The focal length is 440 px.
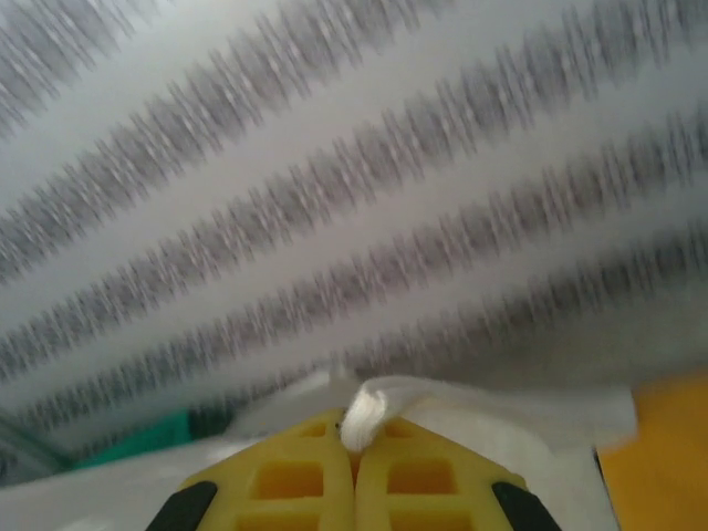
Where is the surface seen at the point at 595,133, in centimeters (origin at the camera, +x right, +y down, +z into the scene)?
(24.1, -13.7, 43.0)

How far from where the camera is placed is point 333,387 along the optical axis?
0.687 metres

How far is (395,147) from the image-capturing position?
461mm

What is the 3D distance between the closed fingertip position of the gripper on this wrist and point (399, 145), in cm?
40.4

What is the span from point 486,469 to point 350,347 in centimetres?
57.4

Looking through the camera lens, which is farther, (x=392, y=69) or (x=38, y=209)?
(x=38, y=209)

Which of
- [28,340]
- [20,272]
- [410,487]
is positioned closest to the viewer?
[410,487]

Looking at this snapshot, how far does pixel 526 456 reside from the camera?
49.1cm

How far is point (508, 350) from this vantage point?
0.607m

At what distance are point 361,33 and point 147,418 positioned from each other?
73.6 centimetres

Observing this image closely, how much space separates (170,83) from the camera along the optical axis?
0.445m

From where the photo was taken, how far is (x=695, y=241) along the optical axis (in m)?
0.486

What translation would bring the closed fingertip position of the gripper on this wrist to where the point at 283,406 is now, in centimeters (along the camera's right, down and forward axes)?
(-11.9, 19.3, 63.4)

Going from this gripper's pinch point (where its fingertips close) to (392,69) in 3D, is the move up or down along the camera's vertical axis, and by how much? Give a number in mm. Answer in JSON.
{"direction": "up", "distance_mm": 228}

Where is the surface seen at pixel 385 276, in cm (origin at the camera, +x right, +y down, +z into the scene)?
(4.0, 0.7, 55.7)

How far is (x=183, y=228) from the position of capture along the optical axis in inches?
21.51

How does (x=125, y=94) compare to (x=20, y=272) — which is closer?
(x=125, y=94)

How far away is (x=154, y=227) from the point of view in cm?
54.9

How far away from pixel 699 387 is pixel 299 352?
18.63 inches

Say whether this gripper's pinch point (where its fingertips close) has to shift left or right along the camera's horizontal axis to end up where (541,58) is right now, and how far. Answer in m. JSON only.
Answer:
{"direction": "right", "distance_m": 0.172}

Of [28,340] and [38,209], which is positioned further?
[28,340]

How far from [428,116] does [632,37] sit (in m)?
0.187

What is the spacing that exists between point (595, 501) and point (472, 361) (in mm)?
236

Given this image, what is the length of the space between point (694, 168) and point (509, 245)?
19.4 cm

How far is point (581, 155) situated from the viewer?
0.444 meters

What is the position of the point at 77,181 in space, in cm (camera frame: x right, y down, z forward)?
(-33.5, -10.7, 52.2)

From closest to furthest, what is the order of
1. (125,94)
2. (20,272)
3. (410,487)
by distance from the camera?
(410,487), (125,94), (20,272)
